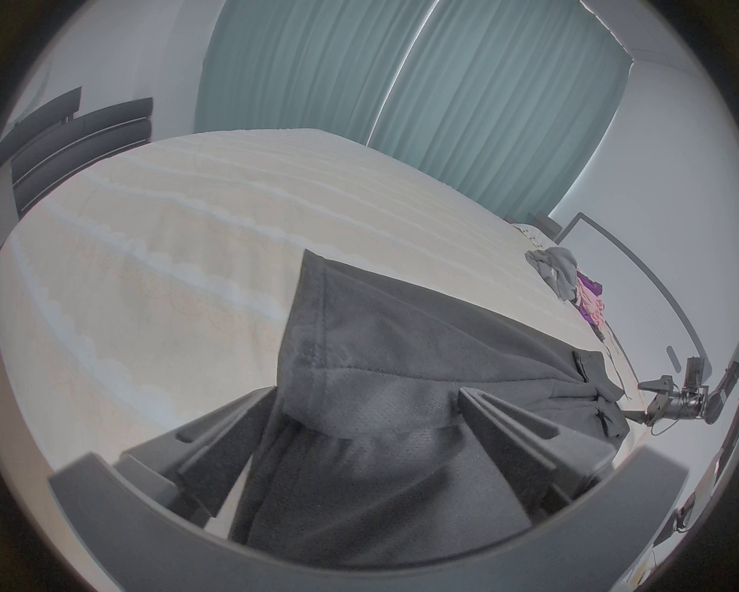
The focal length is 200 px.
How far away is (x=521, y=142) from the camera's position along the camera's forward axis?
107.0 cm

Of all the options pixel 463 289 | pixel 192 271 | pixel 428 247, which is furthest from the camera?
pixel 428 247

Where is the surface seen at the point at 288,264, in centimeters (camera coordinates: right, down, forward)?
(-6.3, -2.5, 14.8)

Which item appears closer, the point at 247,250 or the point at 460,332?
the point at 247,250

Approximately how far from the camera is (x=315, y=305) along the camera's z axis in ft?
0.419

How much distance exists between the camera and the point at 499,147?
3.732ft

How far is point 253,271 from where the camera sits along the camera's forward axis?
0.131 m

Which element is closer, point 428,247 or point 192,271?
point 192,271

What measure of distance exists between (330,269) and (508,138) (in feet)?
6.108

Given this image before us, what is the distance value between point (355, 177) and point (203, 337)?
40.8 cm

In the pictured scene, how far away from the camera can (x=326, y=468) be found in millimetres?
68

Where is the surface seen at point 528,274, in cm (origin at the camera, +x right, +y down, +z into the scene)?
(41.8, -5.7, 43.6)

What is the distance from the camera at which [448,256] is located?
0.914ft

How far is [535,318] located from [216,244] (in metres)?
0.419

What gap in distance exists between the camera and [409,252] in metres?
0.237

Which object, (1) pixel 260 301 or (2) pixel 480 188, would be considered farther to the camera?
(2) pixel 480 188

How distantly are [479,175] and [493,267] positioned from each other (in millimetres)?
1491

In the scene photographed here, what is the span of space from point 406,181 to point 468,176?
118.5 centimetres

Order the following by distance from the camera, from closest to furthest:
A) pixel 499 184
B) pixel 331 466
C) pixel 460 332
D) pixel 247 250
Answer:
pixel 331 466, pixel 247 250, pixel 460 332, pixel 499 184

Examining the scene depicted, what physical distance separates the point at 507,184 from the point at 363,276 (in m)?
1.884

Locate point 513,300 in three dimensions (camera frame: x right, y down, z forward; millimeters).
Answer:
(225, 6, 270)

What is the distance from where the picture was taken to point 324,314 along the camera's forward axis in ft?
0.407

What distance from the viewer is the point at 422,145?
1.236m
